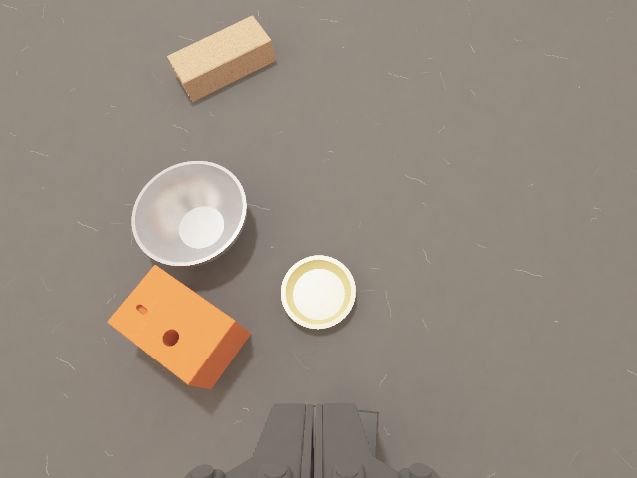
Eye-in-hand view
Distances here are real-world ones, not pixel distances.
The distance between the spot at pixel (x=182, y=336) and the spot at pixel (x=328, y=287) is 10.5 cm.
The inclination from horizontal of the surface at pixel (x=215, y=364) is 90°.
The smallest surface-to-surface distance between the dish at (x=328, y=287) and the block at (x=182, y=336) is 2.9 cm.
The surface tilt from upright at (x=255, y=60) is 0°.
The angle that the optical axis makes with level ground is 67°.
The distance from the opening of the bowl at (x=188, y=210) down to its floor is 2.8 cm.
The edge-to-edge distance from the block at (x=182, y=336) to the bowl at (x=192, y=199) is 0.5 cm.
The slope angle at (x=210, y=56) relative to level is 0°.
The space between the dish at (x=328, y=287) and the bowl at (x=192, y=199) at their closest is 4.3 cm.
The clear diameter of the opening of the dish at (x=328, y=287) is 4.7 cm.
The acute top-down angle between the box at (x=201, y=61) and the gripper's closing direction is 30°.
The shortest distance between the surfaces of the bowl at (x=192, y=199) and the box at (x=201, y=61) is 8.5 cm.
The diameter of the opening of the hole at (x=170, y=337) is 1.0 cm.
